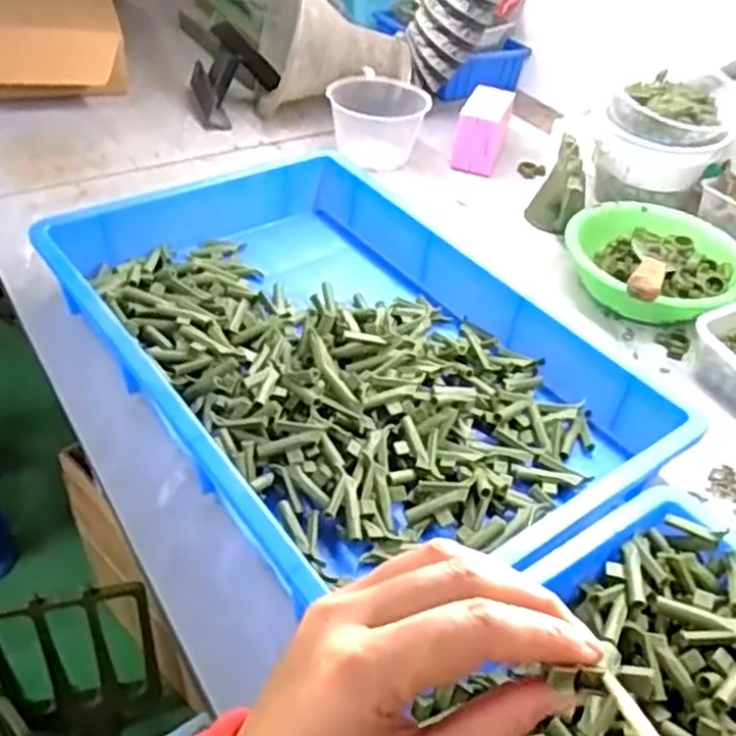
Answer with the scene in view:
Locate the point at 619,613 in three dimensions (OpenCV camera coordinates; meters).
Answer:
(0.166, 0.162, 0.504)

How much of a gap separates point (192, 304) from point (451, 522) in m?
0.329

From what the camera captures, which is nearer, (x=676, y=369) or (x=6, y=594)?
(x=676, y=369)

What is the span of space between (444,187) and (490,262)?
17.7cm

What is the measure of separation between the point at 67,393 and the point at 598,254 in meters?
0.623

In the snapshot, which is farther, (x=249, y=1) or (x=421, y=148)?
(x=249, y=1)

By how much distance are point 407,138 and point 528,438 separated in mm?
551

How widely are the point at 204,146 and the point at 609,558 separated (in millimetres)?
812

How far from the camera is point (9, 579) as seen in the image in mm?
1353

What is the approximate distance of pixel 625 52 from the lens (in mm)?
1143

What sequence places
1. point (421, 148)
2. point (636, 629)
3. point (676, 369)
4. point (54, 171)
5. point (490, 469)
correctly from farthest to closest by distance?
point (421, 148) → point (54, 171) → point (676, 369) → point (490, 469) → point (636, 629)

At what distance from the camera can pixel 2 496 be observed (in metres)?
1.537

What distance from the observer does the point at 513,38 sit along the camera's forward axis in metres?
1.293

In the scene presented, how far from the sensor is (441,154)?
3.667 feet

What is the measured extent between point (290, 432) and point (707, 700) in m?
0.355

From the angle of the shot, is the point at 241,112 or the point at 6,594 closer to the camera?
the point at 241,112

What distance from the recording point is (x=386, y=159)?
1.085 m

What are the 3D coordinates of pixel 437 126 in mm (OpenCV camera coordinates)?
(109, -377, 1194)

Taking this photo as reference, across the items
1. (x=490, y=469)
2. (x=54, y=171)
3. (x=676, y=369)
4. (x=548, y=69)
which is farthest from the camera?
(x=548, y=69)

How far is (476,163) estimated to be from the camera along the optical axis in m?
1.069

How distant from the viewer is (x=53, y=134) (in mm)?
1057

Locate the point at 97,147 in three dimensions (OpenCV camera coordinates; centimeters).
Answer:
(-37.0, -30.2, 104.3)

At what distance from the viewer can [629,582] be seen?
1.702 feet
